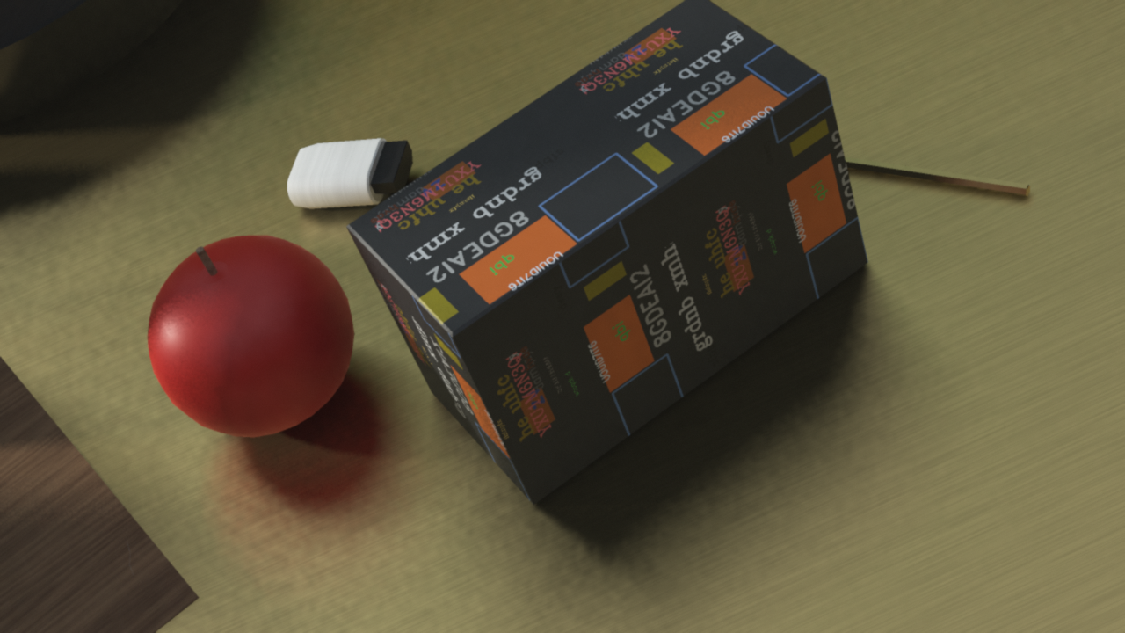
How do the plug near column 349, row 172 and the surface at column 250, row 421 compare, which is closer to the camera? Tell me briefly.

The surface at column 250, row 421, it seems.

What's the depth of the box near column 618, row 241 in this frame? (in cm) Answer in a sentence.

I'd estimate 48.6cm.

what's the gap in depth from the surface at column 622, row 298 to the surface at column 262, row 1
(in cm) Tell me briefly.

Approximately 23.8cm.

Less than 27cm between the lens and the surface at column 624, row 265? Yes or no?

no

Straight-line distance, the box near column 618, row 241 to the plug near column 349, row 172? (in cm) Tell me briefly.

Around 16.9cm.

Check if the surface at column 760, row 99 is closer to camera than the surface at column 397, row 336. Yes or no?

yes

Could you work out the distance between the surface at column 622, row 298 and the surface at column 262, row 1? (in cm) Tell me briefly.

Looks like 30.1cm.

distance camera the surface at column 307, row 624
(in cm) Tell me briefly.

51.9cm or so.

